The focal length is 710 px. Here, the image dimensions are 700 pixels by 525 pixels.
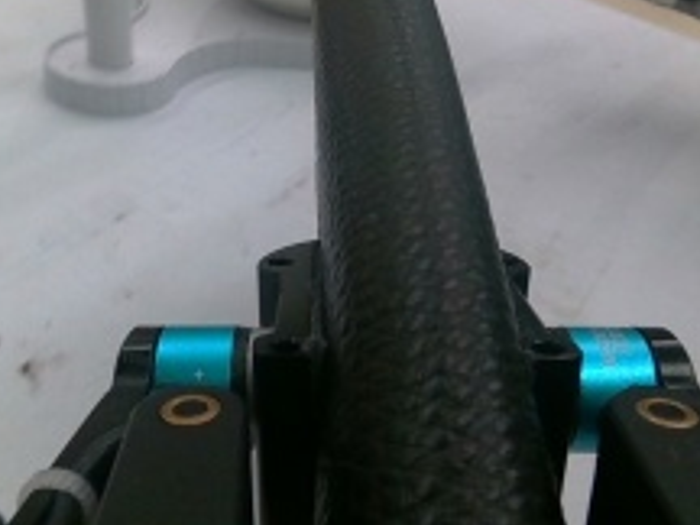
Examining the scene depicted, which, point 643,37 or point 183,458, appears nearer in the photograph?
point 183,458

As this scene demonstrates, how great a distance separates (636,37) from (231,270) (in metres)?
0.379

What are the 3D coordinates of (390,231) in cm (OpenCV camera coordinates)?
(0.5, -0.4, 9.4)

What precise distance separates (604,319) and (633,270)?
0.038 meters

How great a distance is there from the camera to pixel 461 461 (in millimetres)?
70

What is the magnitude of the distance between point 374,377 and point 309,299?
2.6 cm

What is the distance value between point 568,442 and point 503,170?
0.831ft

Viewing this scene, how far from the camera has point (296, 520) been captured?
9.0 cm

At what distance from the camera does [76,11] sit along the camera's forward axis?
38.3 centimetres

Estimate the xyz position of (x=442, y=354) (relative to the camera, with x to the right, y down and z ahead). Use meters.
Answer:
(0.010, 0.011, 0.080)

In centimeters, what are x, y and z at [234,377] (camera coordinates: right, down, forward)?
(-1.5, 1.5, 9.1)

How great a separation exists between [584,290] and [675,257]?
0.055 meters

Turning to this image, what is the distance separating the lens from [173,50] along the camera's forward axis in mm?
337

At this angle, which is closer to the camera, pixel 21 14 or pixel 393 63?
pixel 393 63

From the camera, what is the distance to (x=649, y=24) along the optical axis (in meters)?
0.519

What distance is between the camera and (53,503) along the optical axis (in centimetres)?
6.8

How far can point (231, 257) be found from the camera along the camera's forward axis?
25.2 cm

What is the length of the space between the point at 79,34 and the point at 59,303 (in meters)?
0.169

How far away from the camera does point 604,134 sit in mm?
375

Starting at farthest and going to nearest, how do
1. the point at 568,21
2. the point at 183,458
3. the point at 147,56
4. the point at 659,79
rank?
the point at 568,21 > the point at 659,79 > the point at 147,56 > the point at 183,458

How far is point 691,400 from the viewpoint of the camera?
80mm

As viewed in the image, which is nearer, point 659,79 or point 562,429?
point 562,429

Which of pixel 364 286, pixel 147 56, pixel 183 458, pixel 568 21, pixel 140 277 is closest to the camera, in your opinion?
pixel 183 458
